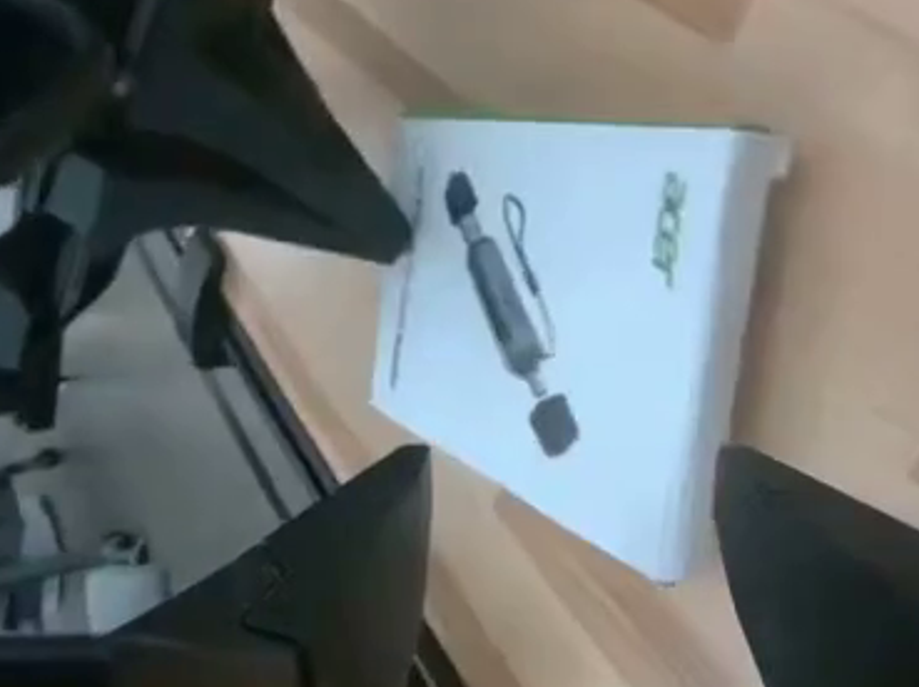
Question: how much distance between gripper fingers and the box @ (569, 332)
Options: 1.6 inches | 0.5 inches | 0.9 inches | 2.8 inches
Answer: 2.8 inches

